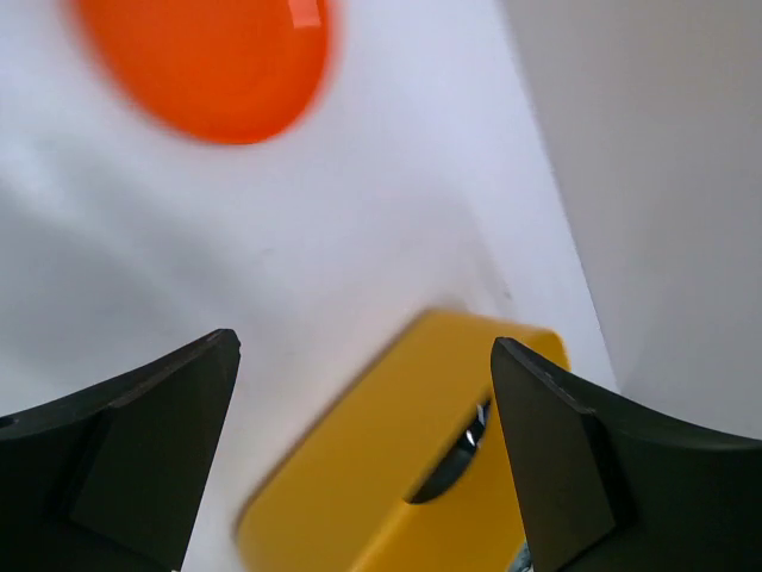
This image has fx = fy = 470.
Q: right of the claw: the smooth yellow-orange plastic bin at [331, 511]?
A: nope
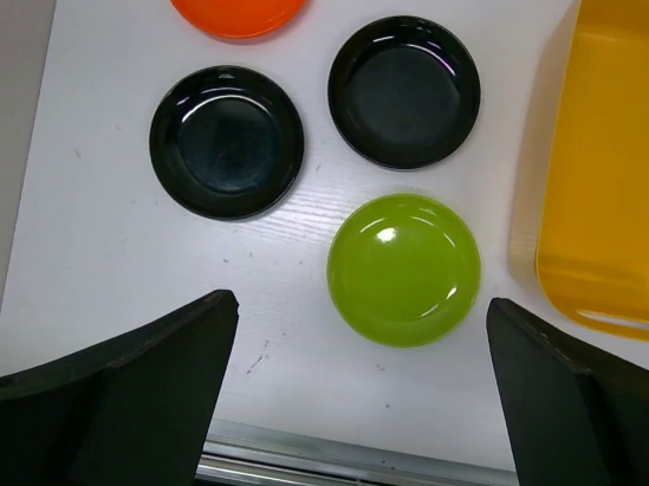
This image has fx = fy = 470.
Q: right of the claw: the green plate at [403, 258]?
A: yep
